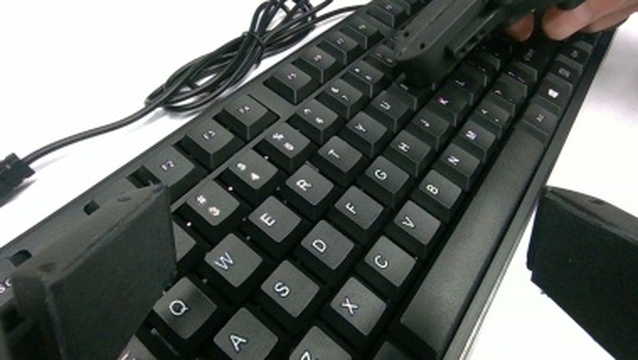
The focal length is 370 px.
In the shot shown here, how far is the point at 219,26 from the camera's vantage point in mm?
209

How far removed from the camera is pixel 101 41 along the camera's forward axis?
0.188m

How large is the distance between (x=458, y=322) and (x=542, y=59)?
0.164m

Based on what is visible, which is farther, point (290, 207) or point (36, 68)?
point (36, 68)

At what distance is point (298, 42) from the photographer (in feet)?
0.693

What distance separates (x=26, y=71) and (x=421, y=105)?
0.616 ft

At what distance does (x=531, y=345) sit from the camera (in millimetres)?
127

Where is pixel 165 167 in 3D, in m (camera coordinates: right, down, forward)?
(-0.053, -0.004, 0.126)

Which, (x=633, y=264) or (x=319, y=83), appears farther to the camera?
(x=319, y=83)

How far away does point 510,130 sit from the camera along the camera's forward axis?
6.58 inches

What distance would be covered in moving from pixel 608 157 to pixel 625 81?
0.267ft

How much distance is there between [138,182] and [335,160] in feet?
0.232

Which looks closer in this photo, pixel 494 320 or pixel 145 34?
pixel 494 320

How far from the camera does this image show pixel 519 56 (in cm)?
20.1

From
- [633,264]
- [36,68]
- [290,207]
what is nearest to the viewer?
[633,264]

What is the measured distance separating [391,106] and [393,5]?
8.1 cm

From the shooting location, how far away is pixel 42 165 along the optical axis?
5.65 inches

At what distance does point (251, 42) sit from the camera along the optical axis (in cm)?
18.8

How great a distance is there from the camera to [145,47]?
19.0 centimetres

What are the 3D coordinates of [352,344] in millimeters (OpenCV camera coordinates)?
(10, 48, 107)

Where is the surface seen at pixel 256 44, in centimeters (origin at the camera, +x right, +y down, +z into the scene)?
(-3.2, -7.0, 18.7)

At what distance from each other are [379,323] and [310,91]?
0.327 ft

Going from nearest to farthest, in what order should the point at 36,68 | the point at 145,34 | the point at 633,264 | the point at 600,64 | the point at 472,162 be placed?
the point at 633,264
the point at 472,162
the point at 36,68
the point at 145,34
the point at 600,64
